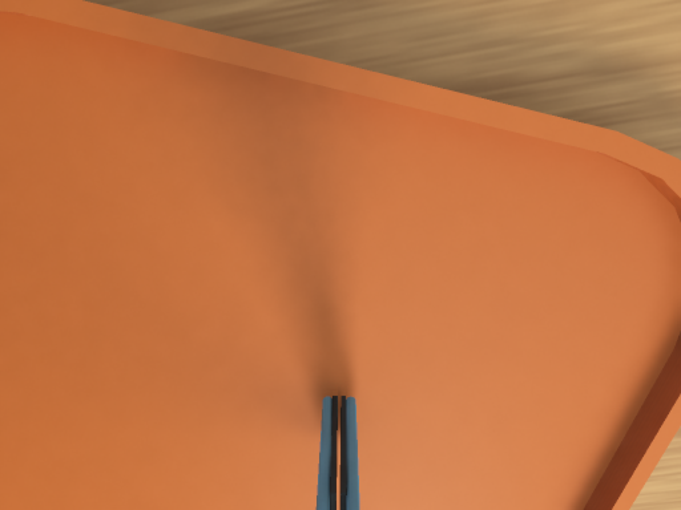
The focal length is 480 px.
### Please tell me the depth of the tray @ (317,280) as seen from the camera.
14.3cm

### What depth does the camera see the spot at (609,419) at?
16.1cm

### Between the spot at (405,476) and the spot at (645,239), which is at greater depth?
the spot at (405,476)

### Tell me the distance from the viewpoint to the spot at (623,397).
15.8cm

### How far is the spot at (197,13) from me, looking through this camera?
12.0cm

